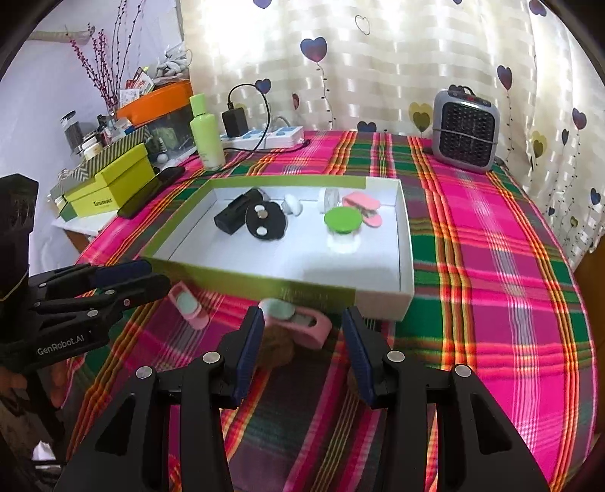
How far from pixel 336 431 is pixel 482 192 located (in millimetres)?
349

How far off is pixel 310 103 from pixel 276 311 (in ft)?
1.717

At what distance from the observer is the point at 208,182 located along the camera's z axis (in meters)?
0.286

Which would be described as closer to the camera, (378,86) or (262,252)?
(262,252)

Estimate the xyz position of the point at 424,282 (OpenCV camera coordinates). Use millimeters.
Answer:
(102, 24, 173)

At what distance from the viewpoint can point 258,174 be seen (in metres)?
0.353

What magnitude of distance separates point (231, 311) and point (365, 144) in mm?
390

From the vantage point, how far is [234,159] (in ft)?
1.414

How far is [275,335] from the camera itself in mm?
139

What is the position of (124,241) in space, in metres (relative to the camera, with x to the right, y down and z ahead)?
(-0.273, -0.020, 0.286)

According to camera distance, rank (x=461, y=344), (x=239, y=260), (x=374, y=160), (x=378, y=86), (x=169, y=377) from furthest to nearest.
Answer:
(x=378, y=86) → (x=374, y=160) → (x=239, y=260) → (x=461, y=344) → (x=169, y=377)

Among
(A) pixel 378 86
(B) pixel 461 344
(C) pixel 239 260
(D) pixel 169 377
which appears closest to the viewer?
(D) pixel 169 377

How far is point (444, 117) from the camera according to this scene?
27.0 centimetres

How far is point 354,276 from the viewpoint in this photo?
0.618ft

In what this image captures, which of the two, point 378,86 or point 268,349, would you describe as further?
point 378,86

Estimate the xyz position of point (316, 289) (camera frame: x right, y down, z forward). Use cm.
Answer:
(1.0, 2.2, 14.7)

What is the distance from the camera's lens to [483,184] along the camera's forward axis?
273 mm

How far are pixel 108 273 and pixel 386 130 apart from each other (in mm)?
582

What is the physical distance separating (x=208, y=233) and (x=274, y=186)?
97 mm

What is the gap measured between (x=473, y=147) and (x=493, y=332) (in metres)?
0.301

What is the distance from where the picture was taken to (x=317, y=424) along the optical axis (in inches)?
4.45

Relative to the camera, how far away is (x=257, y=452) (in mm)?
102

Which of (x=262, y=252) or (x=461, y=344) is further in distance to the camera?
(x=262, y=252)
